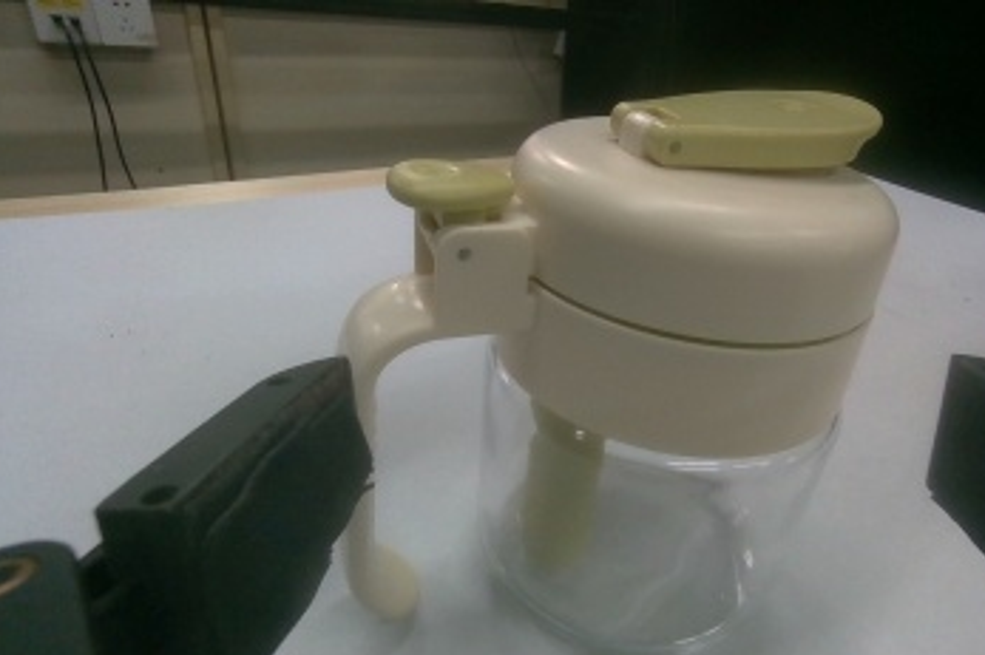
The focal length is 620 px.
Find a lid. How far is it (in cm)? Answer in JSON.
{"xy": [716, 256], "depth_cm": 9.9}
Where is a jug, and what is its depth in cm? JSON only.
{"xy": [662, 265], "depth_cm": 10.1}
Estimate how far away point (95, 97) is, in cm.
111.5
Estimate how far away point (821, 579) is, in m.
0.18
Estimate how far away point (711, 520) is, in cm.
13.7
